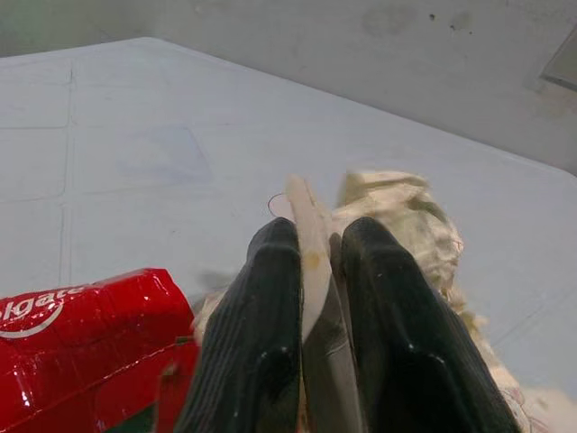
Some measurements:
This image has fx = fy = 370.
**Question:** Can you tell how far the red box at <81, 334> is from the camera?
[a] 142 mm
[b] 94 mm
**Answer:** [a] 142 mm

**Question:** The surface at <510, 320> closer than the beige paper at <397, 204>?
[a] Yes
[b] No
**Answer:** [b] No

**Question:** How far does the surface at <102, 329> lie from the point of view of this shot?
[a] 95 mm
[b] 145 mm
[c] 222 mm
**Answer:** [b] 145 mm

